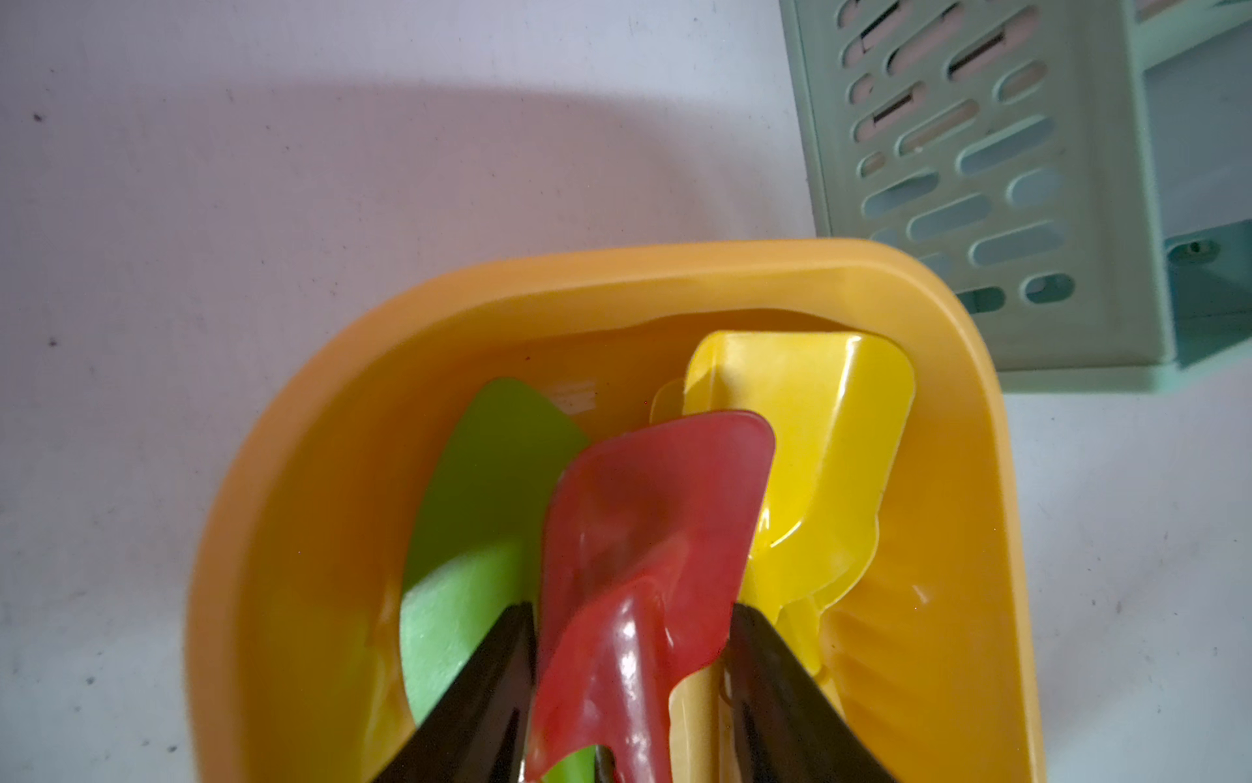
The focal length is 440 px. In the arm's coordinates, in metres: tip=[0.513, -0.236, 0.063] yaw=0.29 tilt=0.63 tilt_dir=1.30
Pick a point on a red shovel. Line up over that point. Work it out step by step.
Red shovel: pixel (654, 509)
Where the gripper would land: (628, 632)
Offset right in the image ≈ 0.004 m
Offset up in the image ≈ 0.026 m
Image right, in the arm's axes = (cos(yaw), sin(yaw)) = (cos(0.29), sin(0.29)) = (0.958, 0.286)
Image up, in the arm's axes = (-sin(yaw), cos(yaw)) = (-0.286, 0.958)
Move = offset right * image right + offset up * image up = 0.004 * (0.958, 0.286) + 0.026 * (-0.286, 0.958) = (-0.004, 0.026) m
Goal = tip + move = (0.513, -0.236) + (-0.004, 0.026) = (0.509, -0.210) m
Length of the move = sqrt((-0.004)^2 + 0.026^2) = 0.026 m
Lined up before the move (within 0.02 m)? 0.026 >= 0.02, so no
